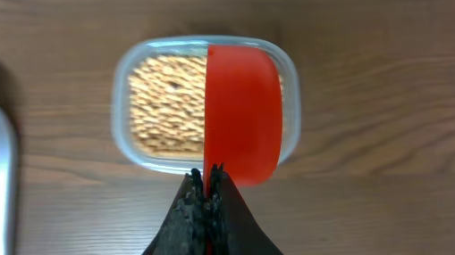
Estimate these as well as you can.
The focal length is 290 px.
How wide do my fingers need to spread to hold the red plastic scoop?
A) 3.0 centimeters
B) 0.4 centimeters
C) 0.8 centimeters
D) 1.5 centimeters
A)
